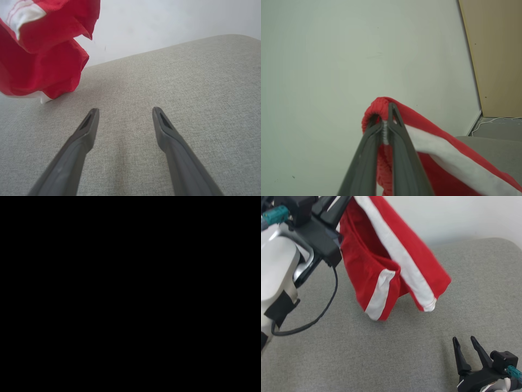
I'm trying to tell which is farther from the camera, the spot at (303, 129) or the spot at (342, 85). the spot at (342, 85)
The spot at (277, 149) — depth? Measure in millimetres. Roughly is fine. ~266 millimeters
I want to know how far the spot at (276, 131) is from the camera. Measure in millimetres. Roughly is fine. ~269 millimeters
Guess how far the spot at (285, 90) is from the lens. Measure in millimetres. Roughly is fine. ~290 millimeters
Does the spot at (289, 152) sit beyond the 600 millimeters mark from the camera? no
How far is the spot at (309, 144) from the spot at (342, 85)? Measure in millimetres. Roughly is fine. ~177 millimeters
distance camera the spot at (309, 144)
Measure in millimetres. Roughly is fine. ~313 millimeters
